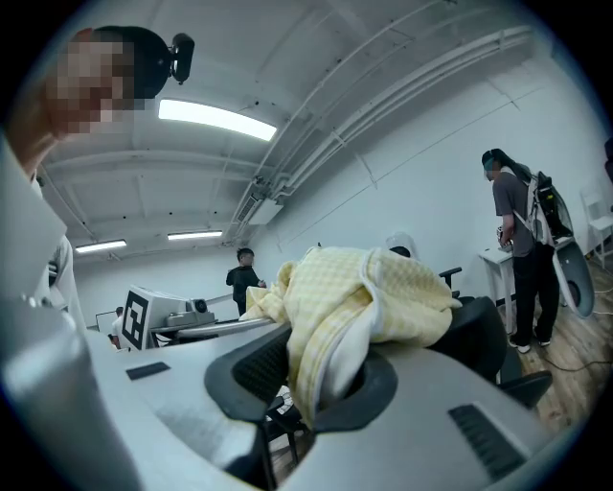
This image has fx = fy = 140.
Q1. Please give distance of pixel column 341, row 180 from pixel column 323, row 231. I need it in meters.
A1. Estimated: 0.914m.

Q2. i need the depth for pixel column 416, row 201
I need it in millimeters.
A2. The depth is 1490mm.

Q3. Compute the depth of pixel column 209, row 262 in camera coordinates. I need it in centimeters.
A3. 369.0cm from the camera.

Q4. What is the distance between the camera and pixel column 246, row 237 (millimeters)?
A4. Around 4432mm.

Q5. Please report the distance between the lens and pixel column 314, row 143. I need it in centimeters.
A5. Roughly 219.7cm.

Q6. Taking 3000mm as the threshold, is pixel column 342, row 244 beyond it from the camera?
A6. no

